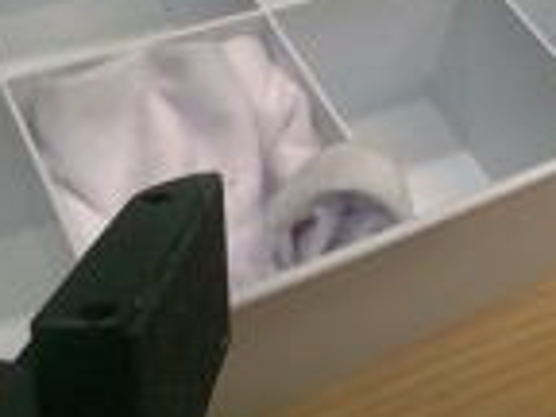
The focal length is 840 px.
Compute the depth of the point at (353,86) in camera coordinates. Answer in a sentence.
Its depth is about 11 inches.

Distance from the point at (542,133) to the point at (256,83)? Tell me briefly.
~4 inches

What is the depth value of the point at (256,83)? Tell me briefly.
Close to 10 inches.

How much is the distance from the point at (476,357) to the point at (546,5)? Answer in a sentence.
That's roughly 5 inches.

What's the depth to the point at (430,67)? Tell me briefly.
Approximately 12 inches.

